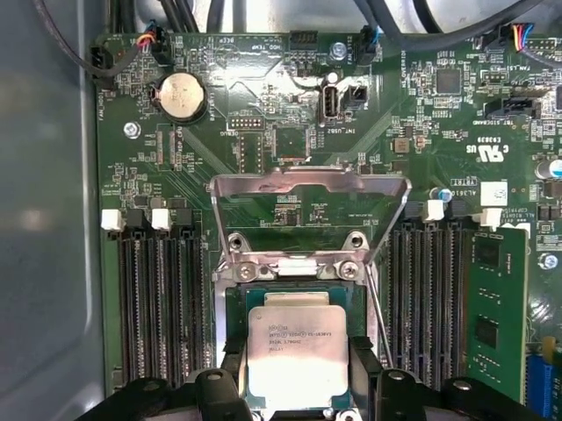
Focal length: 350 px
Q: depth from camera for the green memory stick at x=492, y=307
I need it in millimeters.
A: 144mm
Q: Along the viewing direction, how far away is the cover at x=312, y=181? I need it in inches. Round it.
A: 6in
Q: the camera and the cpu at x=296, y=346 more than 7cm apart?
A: yes
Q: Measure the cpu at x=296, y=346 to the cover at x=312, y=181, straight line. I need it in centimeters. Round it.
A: 7cm
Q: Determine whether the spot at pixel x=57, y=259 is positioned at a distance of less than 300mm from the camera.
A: yes
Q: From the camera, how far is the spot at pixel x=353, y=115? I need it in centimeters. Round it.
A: 16cm
